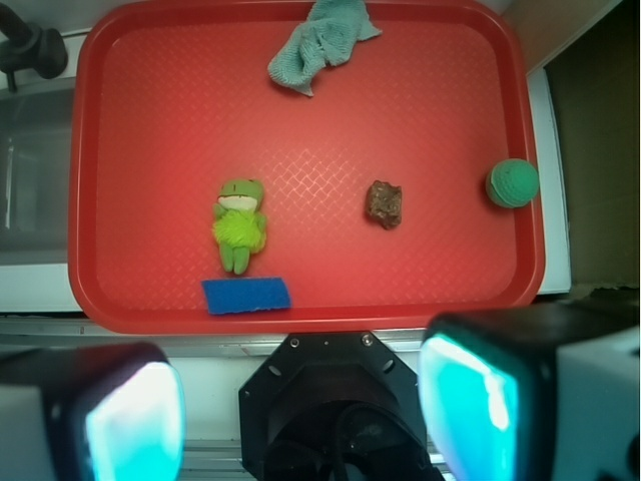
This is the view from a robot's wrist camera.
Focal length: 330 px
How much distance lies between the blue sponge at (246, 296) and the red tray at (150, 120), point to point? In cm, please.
About 18.1 cm apart.

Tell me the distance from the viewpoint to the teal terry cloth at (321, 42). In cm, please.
28.9 cm from the camera.

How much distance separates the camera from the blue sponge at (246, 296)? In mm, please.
Estimated at 272 mm.

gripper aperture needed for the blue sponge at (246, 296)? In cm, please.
That'd be about 3.0 cm.

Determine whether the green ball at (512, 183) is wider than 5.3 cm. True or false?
False.

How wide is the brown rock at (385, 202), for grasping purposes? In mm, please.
Around 29 mm across.

